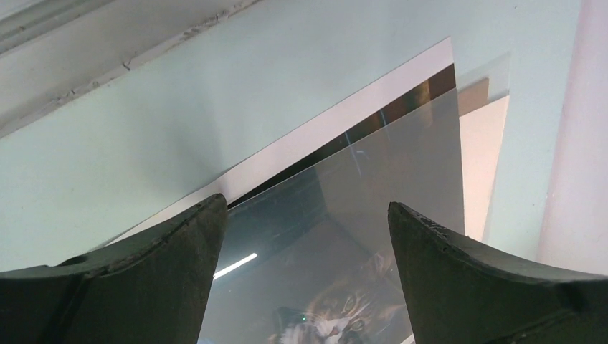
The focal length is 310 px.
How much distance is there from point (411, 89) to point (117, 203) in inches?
6.25

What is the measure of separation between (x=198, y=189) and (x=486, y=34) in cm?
18.8

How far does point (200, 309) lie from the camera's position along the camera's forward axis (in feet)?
0.42

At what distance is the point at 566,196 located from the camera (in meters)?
0.32

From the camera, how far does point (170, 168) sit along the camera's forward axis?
131mm

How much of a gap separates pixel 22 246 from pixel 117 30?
9.1 centimetres

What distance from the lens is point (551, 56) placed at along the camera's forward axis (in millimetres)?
225

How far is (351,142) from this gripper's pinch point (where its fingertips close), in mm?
50

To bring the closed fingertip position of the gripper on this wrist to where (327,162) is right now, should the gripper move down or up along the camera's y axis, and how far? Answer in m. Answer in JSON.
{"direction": "up", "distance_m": 0.024}

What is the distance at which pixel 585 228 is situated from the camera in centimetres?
32.7

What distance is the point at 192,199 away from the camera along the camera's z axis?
0.465 ft

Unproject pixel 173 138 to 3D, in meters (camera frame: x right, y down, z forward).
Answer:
(-0.054, -0.014, 0.127)

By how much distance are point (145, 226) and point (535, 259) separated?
477 millimetres

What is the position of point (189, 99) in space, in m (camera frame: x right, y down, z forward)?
(-0.046, -0.030, 0.123)

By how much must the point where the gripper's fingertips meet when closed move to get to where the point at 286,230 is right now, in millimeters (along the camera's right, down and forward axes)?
(-9, 14, 24)

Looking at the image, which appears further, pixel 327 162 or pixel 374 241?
pixel 374 241

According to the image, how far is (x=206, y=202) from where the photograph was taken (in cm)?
14.1

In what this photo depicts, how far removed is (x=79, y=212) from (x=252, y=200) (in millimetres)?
72

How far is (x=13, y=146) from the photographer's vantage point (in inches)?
4.11

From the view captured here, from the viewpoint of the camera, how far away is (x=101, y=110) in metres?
0.11

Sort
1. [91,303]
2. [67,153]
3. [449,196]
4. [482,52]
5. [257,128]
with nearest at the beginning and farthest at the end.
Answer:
[91,303] → [67,153] → [257,128] → [482,52] → [449,196]

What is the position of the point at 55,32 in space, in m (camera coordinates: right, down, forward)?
(-0.080, -0.045, 0.098)

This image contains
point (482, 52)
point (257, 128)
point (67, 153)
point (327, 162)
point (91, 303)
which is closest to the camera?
point (91, 303)

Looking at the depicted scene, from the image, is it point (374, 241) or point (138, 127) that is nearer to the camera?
point (138, 127)

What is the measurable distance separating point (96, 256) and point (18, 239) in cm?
6.0

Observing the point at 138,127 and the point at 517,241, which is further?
the point at 517,241

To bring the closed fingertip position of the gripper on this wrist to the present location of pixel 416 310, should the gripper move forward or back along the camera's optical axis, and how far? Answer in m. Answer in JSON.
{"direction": "back", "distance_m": 0.035}
